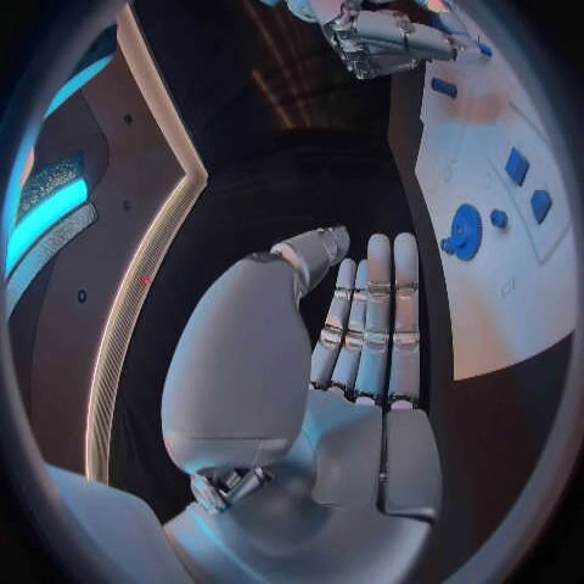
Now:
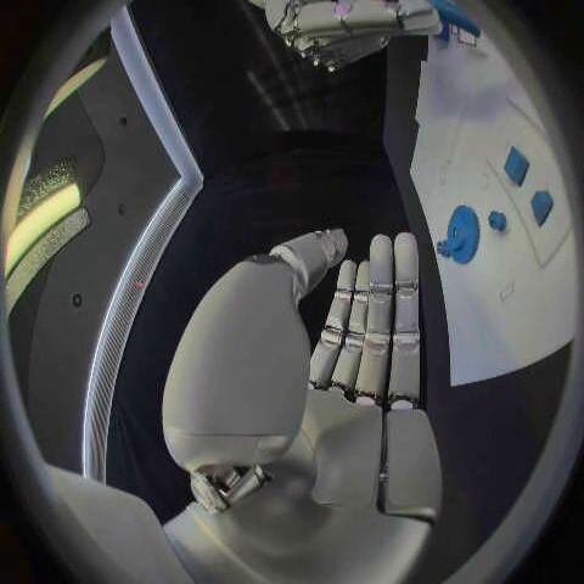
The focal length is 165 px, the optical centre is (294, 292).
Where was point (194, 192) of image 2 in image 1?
[198, 190]
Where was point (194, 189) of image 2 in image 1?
[198, 186]
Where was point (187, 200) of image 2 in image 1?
[192, 197]
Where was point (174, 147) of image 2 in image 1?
[178, 145]
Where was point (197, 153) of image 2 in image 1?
[201, 151]
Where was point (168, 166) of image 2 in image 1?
[173, 163]
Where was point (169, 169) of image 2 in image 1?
[174, 167]
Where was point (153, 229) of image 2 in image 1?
[158, 226]
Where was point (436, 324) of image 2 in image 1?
[439, 320]
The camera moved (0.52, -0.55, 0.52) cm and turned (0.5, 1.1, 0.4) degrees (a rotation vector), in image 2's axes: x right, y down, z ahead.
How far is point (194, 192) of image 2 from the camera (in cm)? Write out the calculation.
In image 1: (198, 190)
Lens distortion: too large to triangulate
Depth ≈ 158.2 cm
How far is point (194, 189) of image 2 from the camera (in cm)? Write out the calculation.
In image 1: (198, 186)
Lens distortion: too large to triangulate
Depth ≈ 159.6 cm
